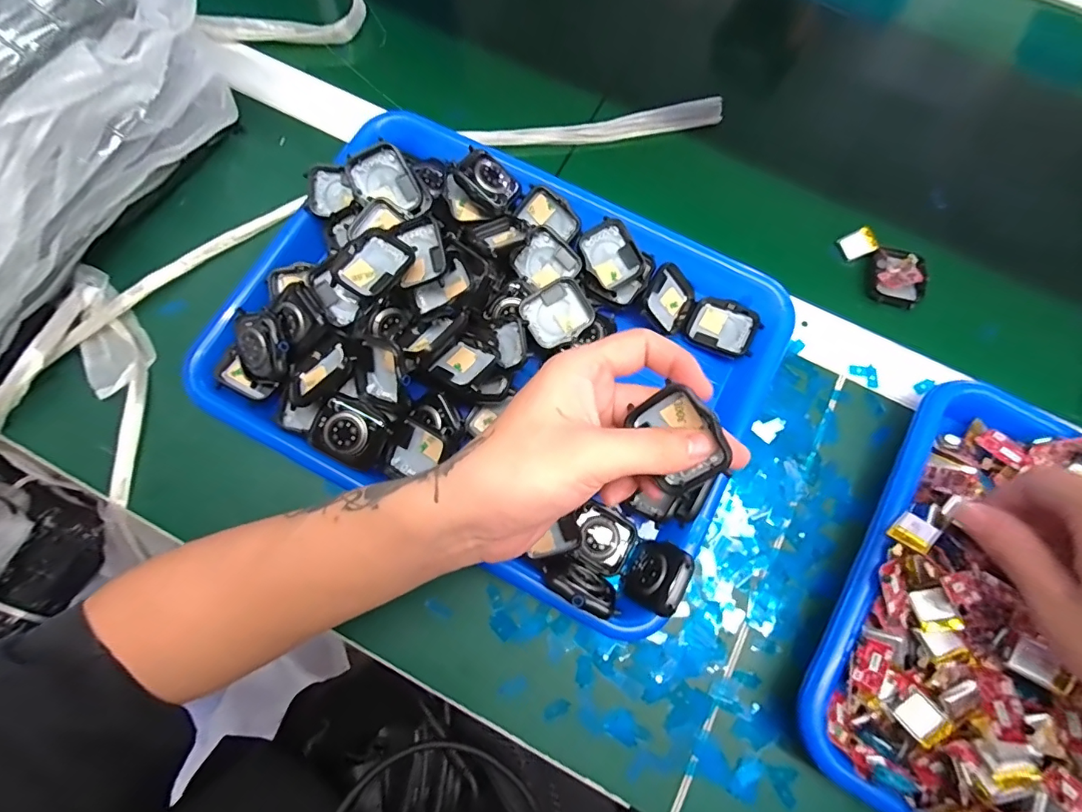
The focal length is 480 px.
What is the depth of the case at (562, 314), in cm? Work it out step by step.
Edges: (528, 330), (588, 299)
Real span ~ 4.4 cm
Span in the image = sqrt((588 - 528)**2 + (330 - 299)**2) = 68 px
Depth = focal length * real span / span in the image = 480 * 4.4 / 68 = 31.1 cm
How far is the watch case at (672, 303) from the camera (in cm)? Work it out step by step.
Edges: (681, 272), (654, 325)
Real span ~ 4.1 cm
Span in the image = sqrt((681 - 654)**2 + (325 - 272)**2) = 59 px
Depth = focal length * real span / span in the image = 480 * 4.1 / 59 = 33.4 cm
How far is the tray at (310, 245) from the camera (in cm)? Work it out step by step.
Edges: (259, 256), (725, 487)
Real span ~ 33.8 cm
Span in the image = sqrt((725 - 259)**2 + (487 - 256)**2) = 520 px
Depth = focal length * real span / span in the image = 480 * 33.8 / 520 = 31.2 cm
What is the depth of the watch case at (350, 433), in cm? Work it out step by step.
Edges: (317, 415), (385, 449)
Real span ~ 4.5 cm
Span in the image = sqrt((385 - 317)**2 + (449 - 415)**2) = 76 px
Depth = focal length * real span / span in the image = 480 * 4.5 / 76 = 28.4 cm
